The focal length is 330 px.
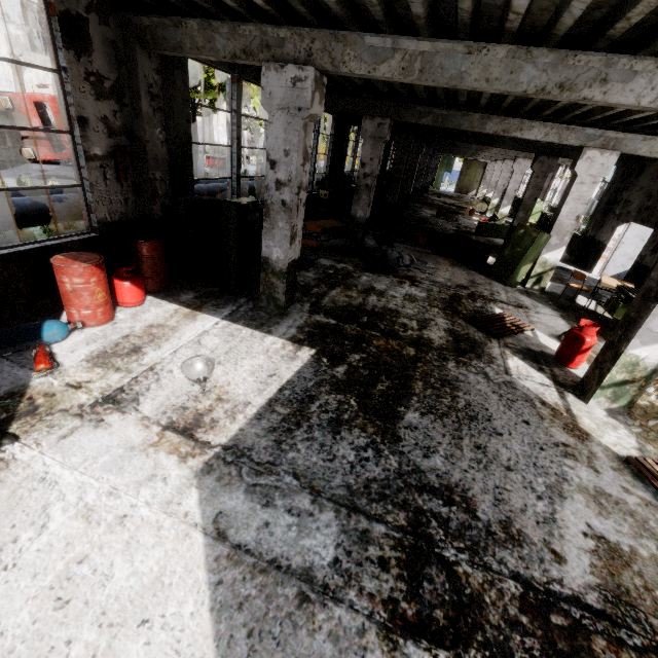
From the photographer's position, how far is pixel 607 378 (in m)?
5.06

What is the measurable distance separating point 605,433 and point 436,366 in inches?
97.9

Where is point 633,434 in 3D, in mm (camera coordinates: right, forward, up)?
(4477, 4832, -1548)

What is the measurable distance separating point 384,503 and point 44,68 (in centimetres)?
721

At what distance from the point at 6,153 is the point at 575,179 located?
74.8ft

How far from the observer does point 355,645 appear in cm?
233

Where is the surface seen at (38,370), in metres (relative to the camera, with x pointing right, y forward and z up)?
(-3.60, 4.07, -0.52)

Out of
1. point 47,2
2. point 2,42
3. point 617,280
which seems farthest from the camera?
point 2,42

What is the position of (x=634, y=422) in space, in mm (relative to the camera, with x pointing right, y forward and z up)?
(4754, 5113, -1446)

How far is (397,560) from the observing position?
286cm

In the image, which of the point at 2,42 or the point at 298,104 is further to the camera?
the point at 2,42

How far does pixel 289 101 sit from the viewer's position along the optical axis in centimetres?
491

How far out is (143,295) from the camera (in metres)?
5.96

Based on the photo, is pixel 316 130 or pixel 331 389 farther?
pixel 316 130

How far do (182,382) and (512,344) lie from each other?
6.26 meters

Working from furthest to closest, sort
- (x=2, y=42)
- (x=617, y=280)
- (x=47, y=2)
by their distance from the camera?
(x=2, y=42), (x=617, y=280), (x=47, y=2)

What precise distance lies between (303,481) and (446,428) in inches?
82.5

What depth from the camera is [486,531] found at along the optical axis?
3.21 meters

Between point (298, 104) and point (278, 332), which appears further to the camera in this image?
point (278, 332)

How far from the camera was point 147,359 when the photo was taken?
4.71 metres

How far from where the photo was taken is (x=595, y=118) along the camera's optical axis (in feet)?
26.2

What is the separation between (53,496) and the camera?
2908 mm

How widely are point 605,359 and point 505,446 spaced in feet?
8.33
